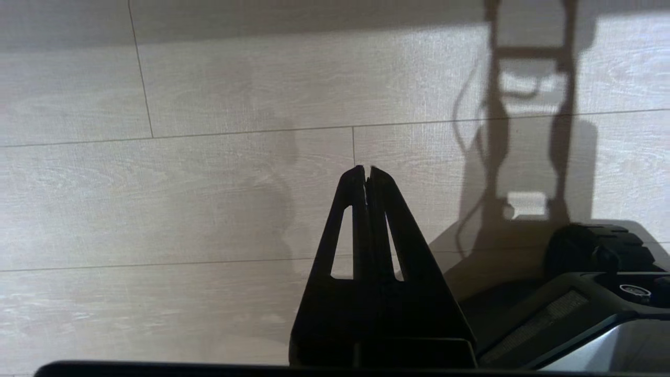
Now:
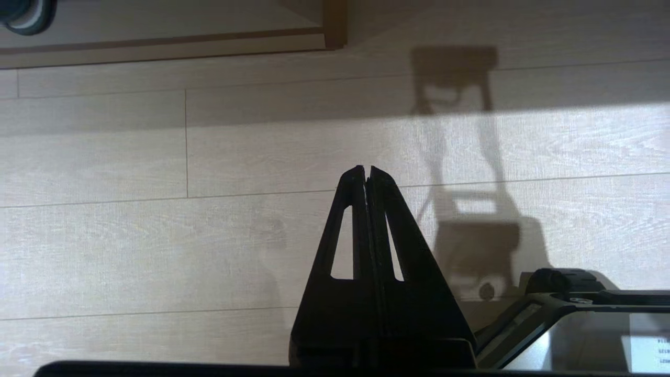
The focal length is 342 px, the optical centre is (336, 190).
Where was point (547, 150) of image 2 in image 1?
[608, 74]
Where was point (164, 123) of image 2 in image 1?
[106, 39]
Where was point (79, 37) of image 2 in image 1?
out of view
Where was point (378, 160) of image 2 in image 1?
[387, 88]
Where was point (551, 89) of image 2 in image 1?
out of view
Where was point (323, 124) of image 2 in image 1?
[316, 39]
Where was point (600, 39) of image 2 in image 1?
out of view
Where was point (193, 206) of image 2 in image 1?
[162, 147]
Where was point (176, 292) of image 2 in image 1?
[157, 244]
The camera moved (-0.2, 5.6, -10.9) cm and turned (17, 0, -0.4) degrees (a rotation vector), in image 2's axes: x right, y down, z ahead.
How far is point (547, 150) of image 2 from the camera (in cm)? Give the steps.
In image 1: (608, 74)
Lens distortion: small
Corrected for the turn = (608, 74) rotated by (-17, 0, 0.4) degrees = (594, 181)
Disparity in x = 594 − 547 = 47 px
Pixels from centre = 594 − 336 = 258 px
Depth = (focal length × move right − pixels from centre × move ahead) ÷ disparity = (342 × (-0.2) − 258 × (-10.9)) ÷ 47 = (-68.4 − (-2812.2)) ÷ 47 = 2743.8 ÷ 47 = 58.4 cm
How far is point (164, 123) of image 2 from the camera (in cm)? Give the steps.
In image 1: (106, 39)
Lens distortion: small
Corrected for the turn = (106, 39) rotated by (-17, 0, 0.4) degrees = (125, 148)
Disparity in x = 125 − 164 = -39 px
Pixels from centre = 125 − 336 = -211 px
Depth = (focal length × move right − pixels from centre × move ahead) ÷ disparity = (342 × (-0.2) − (-211) × (-10.9)) ÷ (-39) = (-68.4 − 2299.9) ÷ (-39) = -2368.3 ÷ (-39) = 60.7 cm
